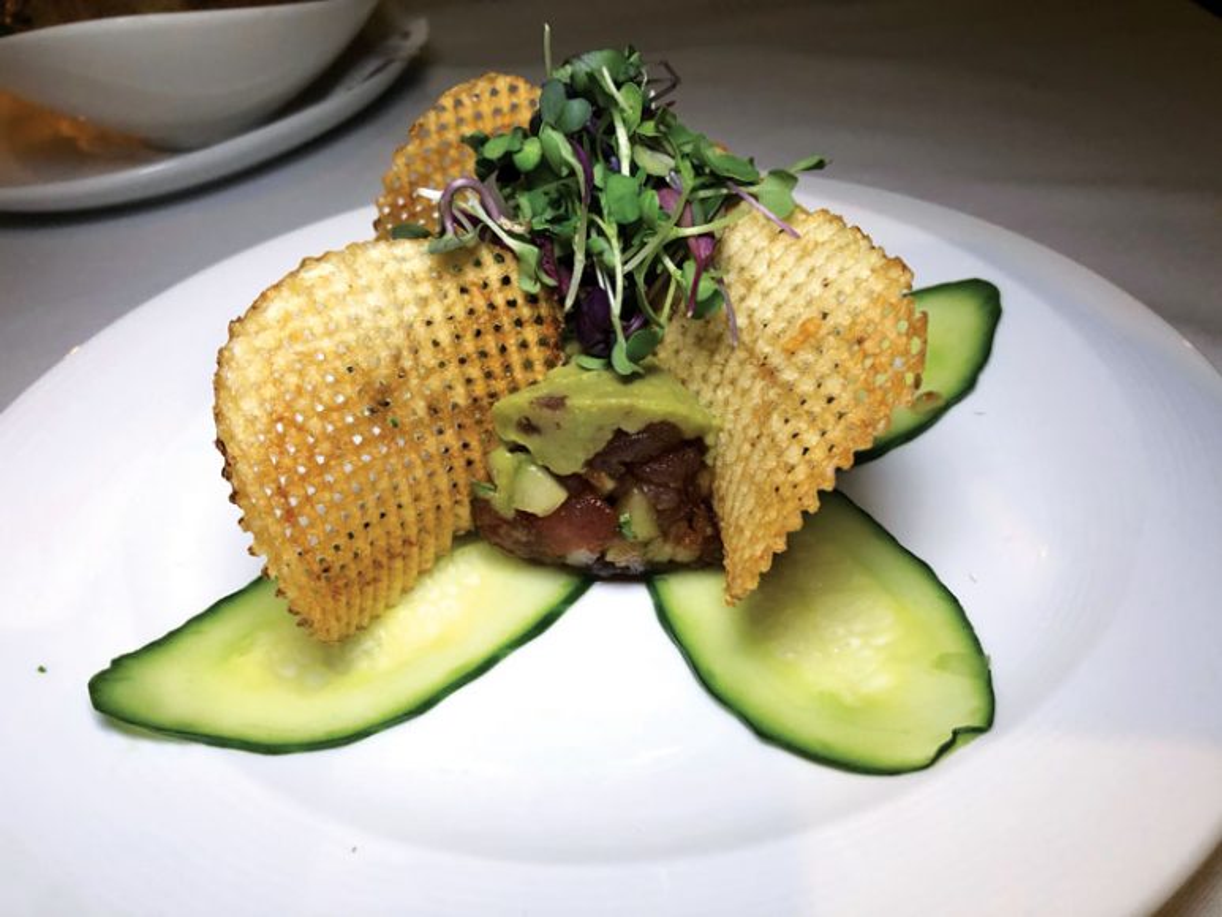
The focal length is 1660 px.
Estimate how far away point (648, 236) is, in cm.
30.4
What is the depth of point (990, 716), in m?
0.271
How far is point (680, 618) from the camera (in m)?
0.306
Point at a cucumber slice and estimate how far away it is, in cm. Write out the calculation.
Position in the image: (345, 679)
Opposite edges: (103, 712), (587, 584)
Size in pixels = sqrt((587 - 103)^2 + (712 - 584)^2) = 501 px
Actual size: about 9.0 cm
Depth = focal length * actual size / size in pixels = 1660 * 9.0 / 501 = 29.8 cm
